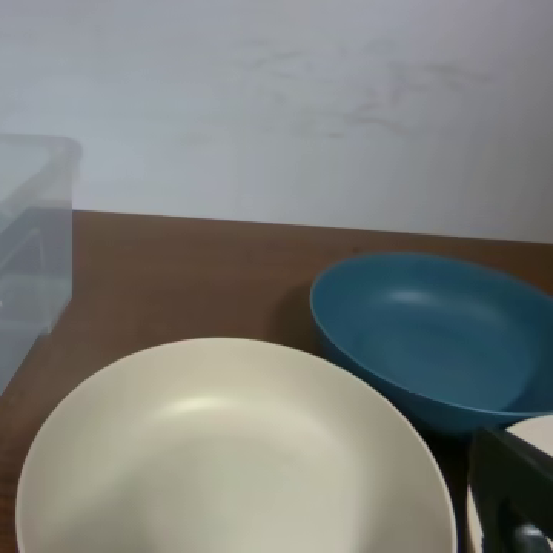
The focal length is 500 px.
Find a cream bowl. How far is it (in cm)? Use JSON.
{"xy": [235, 460], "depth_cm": 29.9}
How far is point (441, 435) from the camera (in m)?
0.31
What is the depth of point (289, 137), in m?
0.58
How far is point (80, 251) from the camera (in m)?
0.54
